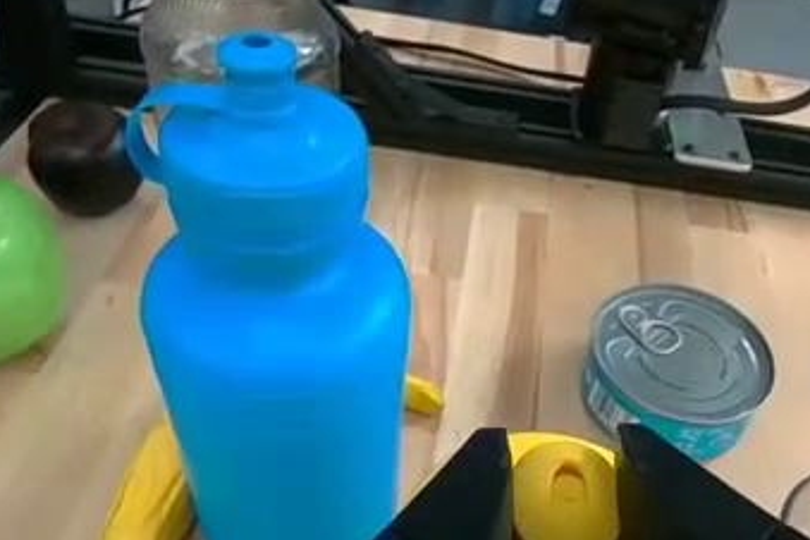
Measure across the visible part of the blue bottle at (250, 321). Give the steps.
Real size ~ 7.0 cm
Edges: (148, 351), (405, 276)
Size in pixels = sqrt((405 - 148)**2 + (351 - 276)**2) = 268 px
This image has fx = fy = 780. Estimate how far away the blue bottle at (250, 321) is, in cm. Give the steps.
Distance from the camera = focal length * real size / size in pixels = 780 * 7.0 / 268 = 20.4 cm
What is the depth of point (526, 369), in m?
0.378
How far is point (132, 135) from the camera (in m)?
0.180
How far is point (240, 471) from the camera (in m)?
0.222
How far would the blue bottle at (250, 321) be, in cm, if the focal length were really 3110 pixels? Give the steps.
Distance from the camera = focal length * real size / size in pixels = 3110 * 7.0 / 268 = 81.2 cm
